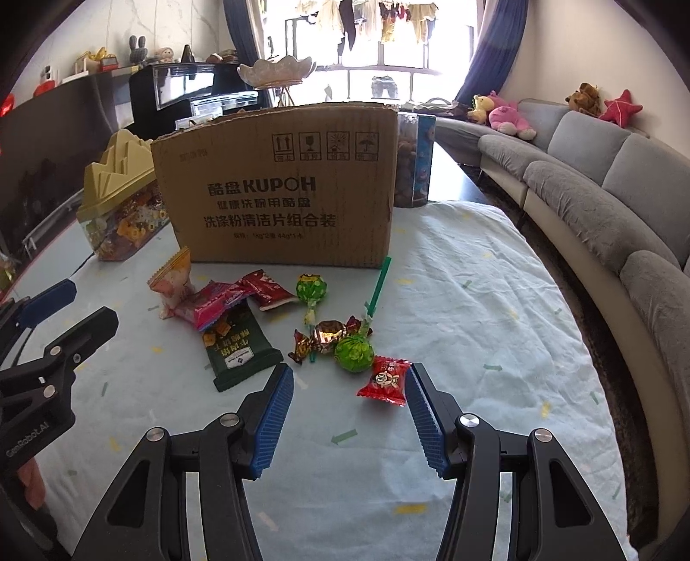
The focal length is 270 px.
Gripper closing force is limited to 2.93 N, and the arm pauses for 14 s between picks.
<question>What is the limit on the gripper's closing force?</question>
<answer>The gripper's closing force is limited to 2.93 N.</answer>
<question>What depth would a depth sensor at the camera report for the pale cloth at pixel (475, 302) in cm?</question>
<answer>21.9 cm</answer>
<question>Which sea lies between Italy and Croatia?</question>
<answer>The Adriatic Sea lies between Italy and Croatia.</answer>
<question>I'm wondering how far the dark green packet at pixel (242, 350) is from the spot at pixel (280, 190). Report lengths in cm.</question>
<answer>12.9 cm</answer>
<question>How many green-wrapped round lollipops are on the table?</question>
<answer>Two</answer>
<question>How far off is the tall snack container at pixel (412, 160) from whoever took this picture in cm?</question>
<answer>31.5 cm</answer>
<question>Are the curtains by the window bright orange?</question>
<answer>No, they are dark blue.</answer>
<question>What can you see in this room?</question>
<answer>There are wrapped sweets and snacks, a cardboard box, a cloth-covered table, a long sofa with plush toys, curtains, hanging laundry and robot grippers.</answer>
